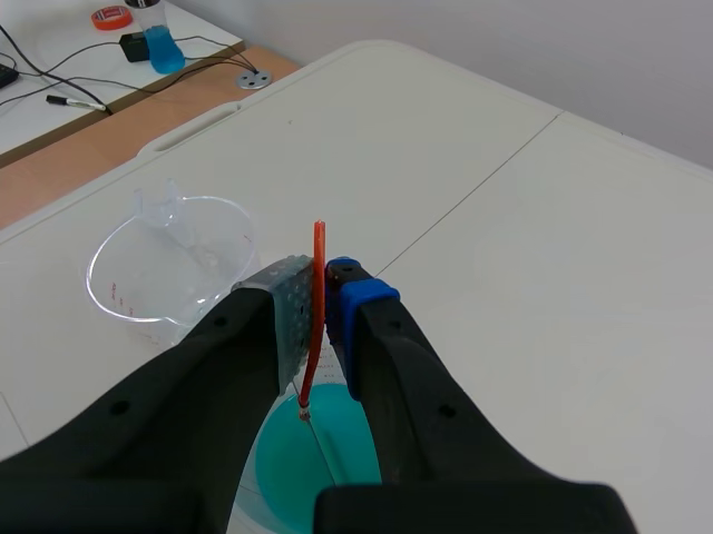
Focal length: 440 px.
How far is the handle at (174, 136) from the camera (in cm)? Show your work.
Actual span: about 12.1 cm
Edge pixels: (140, 155), (239, 103)
Span in the image = sqrt((239 - 140)^2 + (155 - 103)^2) = 112 px
Distance = focal length * actual span / span in the image = 440 * 12.1 / 112 = 47.5 cm
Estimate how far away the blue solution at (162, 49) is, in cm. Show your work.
Actual span: about 5.8 cm
Edge pixels: (150, 56), (175, 43)
Span in the image = sqrt((175 - 150)^2 + (56 - 43)^2) = 28 px
Distance = focal length * actual span / span in the image = 440 * 5.8 / 28 = 91.1 cm
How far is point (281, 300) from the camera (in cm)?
10.4
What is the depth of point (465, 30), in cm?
61.5
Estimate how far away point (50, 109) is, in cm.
83.5
